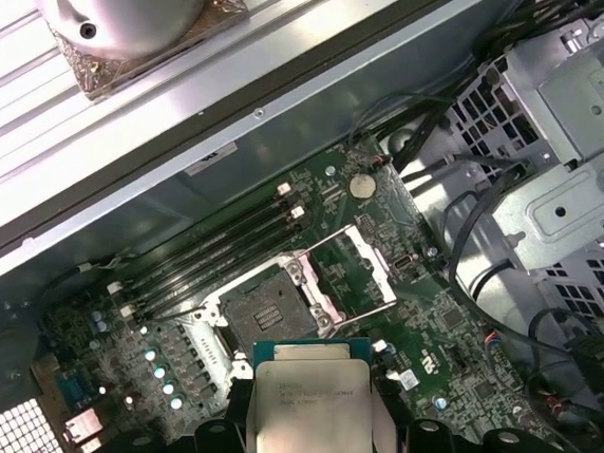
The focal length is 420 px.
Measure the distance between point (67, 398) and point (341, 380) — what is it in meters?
0.248

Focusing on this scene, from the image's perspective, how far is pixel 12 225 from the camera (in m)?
0.177

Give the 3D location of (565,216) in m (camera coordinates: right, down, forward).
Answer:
(0.154, -0.006, 0.248)

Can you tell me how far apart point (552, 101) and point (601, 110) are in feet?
0.094

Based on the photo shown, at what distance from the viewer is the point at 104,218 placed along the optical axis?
18.3cm

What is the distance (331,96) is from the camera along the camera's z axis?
0.208 metres

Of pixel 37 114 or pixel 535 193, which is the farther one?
pixel 37 114

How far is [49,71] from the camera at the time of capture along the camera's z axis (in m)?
0.360

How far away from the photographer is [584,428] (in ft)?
1.044

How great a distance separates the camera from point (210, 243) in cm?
32.5

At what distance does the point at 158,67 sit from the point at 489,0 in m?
0.268

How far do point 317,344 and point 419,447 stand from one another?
2.65 inches

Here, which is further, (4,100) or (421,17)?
(4,100)

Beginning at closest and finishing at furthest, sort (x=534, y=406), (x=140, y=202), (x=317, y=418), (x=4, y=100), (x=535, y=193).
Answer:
(x=317, y=418), (x=140, y=202), (x=535, y=193), (x=534, y=406), (x=4, y=100)

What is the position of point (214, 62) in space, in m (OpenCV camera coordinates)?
(-0.076, -0.142, 0.364)

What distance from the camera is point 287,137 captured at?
9.75 inches

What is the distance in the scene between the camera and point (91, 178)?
0.178 m

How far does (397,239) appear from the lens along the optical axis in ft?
1.077

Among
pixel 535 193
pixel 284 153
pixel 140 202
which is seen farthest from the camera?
pixel 284 153

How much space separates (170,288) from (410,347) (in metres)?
0.190

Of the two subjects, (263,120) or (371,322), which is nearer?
(263,120)

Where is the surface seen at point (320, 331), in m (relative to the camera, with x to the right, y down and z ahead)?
(0.014, 0.079, 0.316)

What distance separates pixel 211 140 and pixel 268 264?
15.7 centimetres
